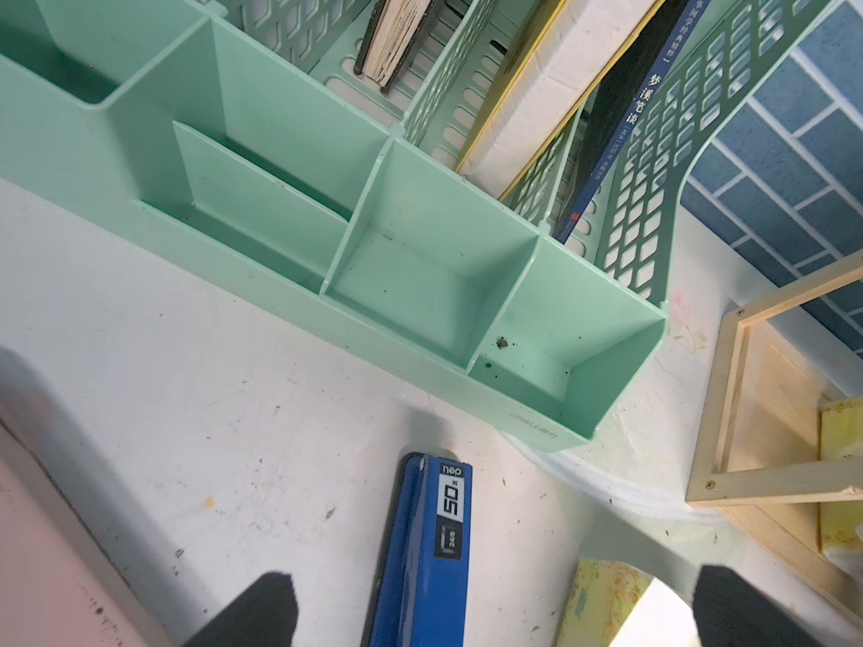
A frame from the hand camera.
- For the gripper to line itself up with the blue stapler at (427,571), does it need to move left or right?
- Left
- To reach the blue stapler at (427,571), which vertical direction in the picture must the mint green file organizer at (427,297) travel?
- Down
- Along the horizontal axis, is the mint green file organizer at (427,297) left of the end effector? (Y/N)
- Y
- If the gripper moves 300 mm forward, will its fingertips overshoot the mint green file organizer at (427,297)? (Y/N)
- Y
